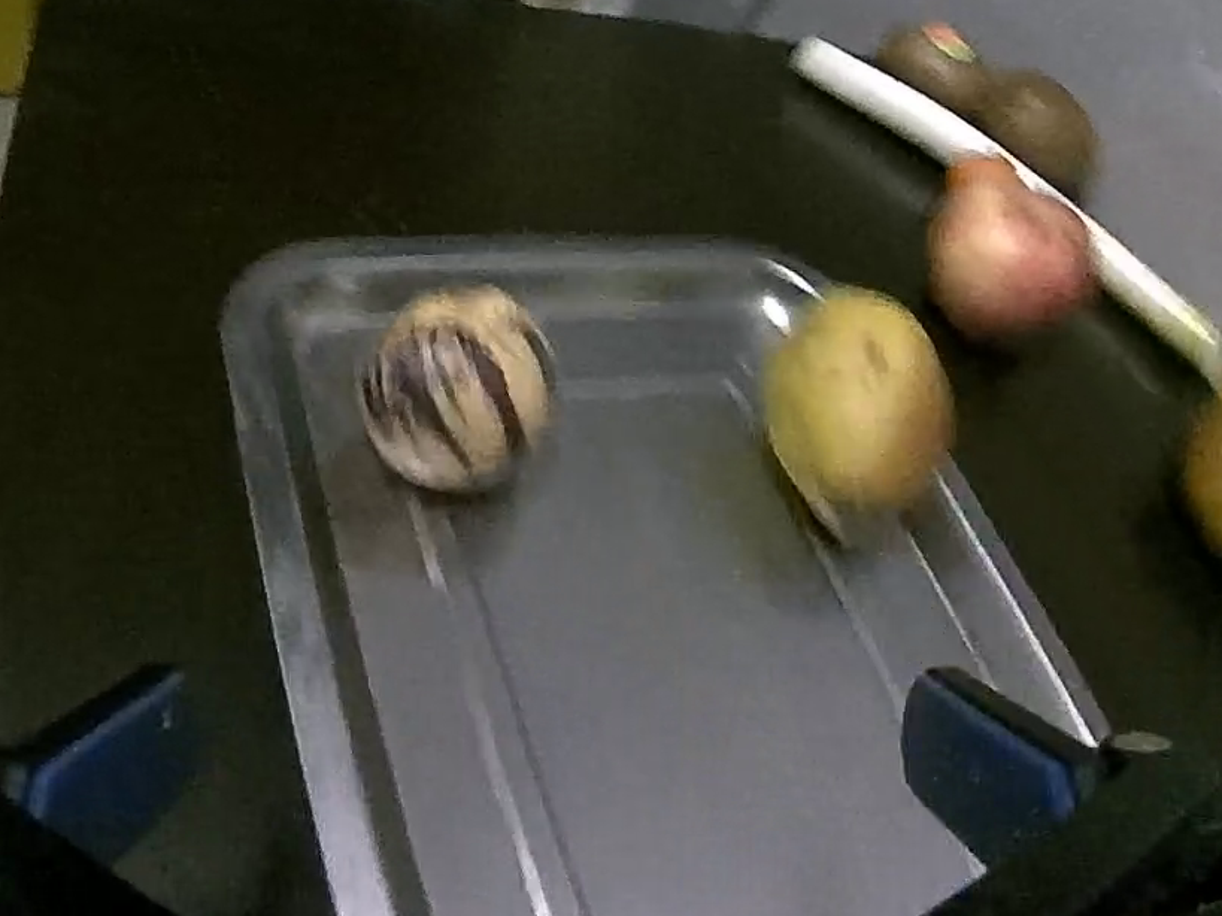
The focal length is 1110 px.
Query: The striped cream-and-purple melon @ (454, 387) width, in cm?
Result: 4.5 centimetres
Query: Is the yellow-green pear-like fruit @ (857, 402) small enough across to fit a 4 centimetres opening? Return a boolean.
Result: false
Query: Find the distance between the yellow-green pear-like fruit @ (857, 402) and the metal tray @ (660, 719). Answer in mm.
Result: 99 millimetres
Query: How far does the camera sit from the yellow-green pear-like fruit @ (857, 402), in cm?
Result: 29.0 centimetres
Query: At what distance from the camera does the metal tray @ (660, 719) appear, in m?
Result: 0.263 metres
